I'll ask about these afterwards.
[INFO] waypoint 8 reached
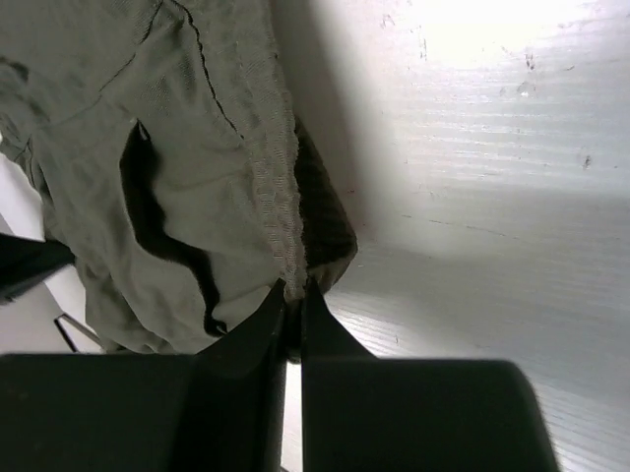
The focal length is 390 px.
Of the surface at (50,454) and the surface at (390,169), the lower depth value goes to the surface at (50,454).
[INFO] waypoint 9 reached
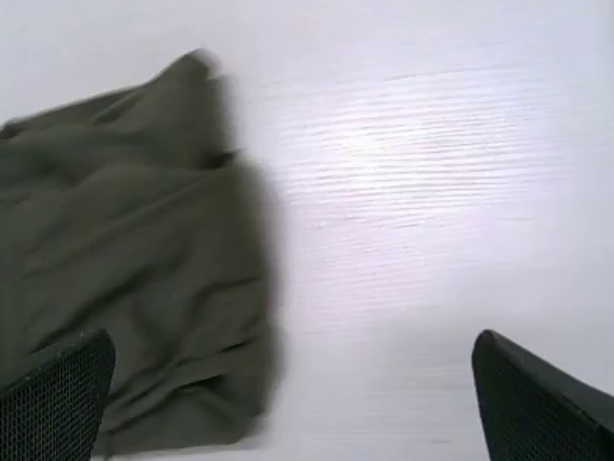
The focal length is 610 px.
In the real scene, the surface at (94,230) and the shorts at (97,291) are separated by 4 cm, point to point.
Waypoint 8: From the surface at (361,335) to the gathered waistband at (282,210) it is 8 cm.
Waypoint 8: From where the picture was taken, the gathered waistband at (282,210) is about 14 cm away.
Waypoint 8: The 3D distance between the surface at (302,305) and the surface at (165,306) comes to 18 cm.
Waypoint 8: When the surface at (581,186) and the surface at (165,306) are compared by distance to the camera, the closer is the surface at (581,186).
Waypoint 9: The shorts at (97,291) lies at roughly 37 cm from the camera.
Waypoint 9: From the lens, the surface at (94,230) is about 37 cm away.
